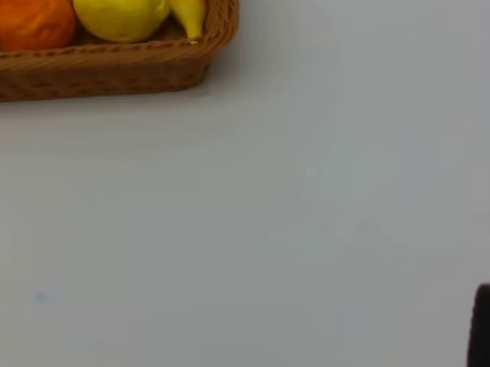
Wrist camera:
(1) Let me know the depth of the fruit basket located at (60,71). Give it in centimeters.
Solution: 50.6 cm
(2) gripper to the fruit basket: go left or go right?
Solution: left
